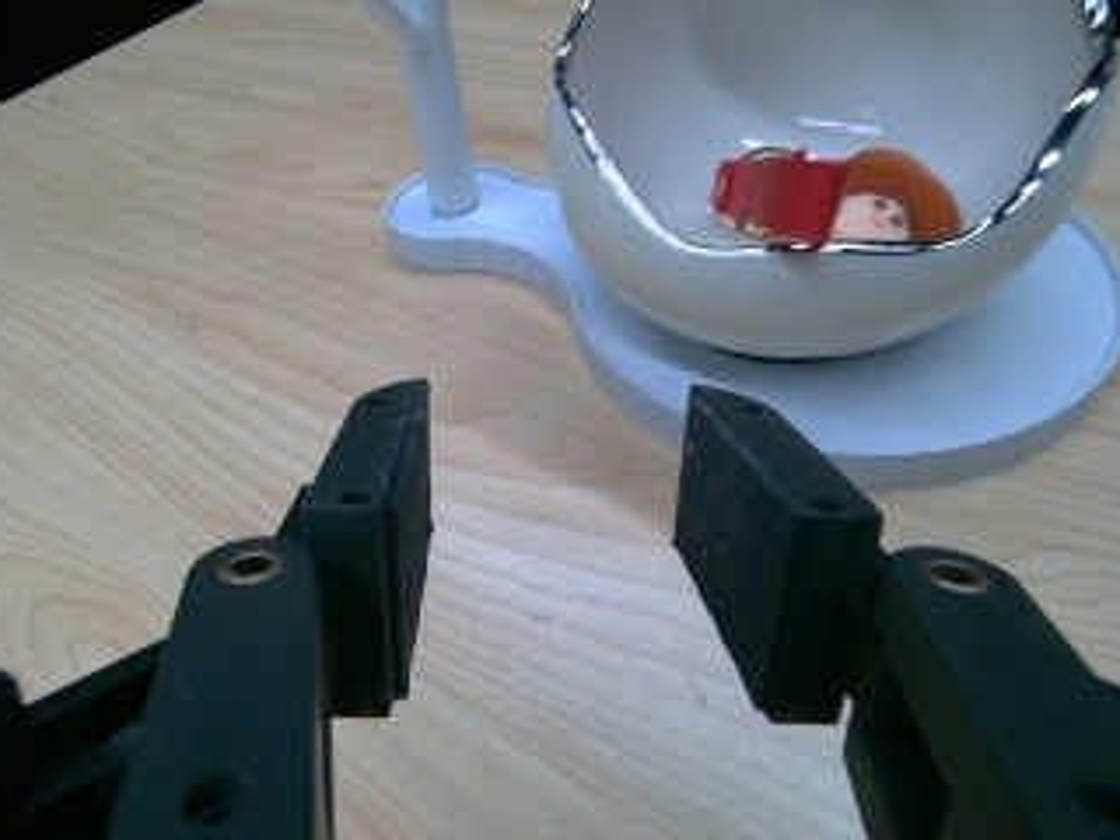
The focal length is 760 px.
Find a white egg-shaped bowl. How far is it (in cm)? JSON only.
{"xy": [967, 82], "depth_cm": 21.8}
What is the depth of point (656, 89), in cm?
25.4
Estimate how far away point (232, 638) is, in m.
0.061
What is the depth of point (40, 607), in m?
0.221
